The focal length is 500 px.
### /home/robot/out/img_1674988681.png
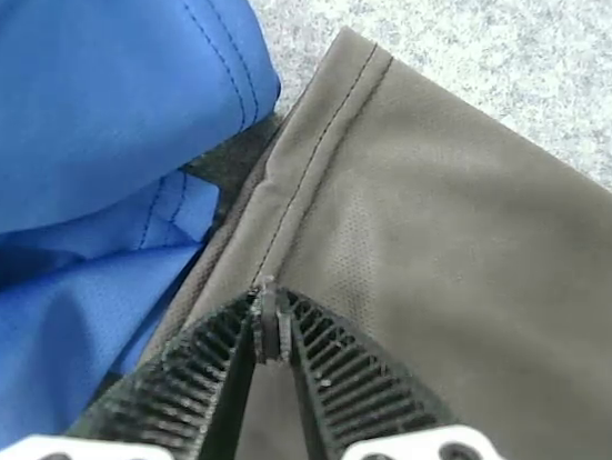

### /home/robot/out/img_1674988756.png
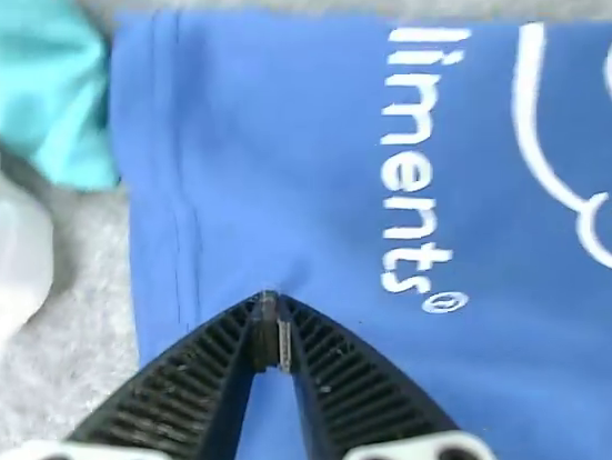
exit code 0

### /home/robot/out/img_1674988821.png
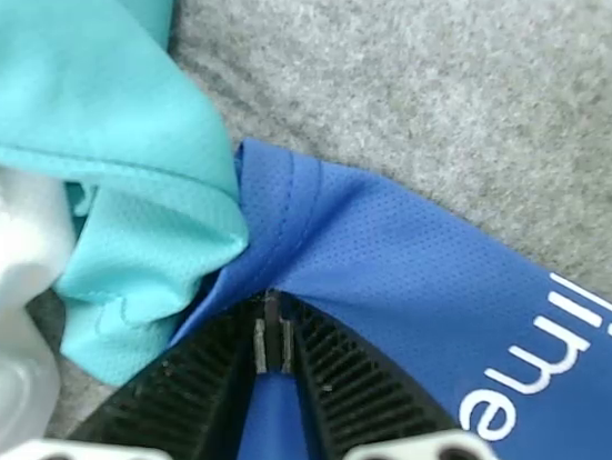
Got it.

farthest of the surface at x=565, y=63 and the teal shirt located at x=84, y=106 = the surface at x=565, y=63
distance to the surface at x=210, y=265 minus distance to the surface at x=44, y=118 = 2.3 centimeters
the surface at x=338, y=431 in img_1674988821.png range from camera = 8.4 centimeters
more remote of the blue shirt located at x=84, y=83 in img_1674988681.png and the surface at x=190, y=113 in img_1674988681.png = the surface at x=190, y=113 in img_1674988681.png
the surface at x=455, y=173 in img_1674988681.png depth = 15.4 centimeters
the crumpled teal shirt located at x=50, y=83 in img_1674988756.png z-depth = 13.1 centimeters
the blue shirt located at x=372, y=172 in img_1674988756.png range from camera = 14.5 centimeters
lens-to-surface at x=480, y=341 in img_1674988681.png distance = 14.9 centimeters
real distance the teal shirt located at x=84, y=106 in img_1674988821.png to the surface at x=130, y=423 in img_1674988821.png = 5.2 centimeters
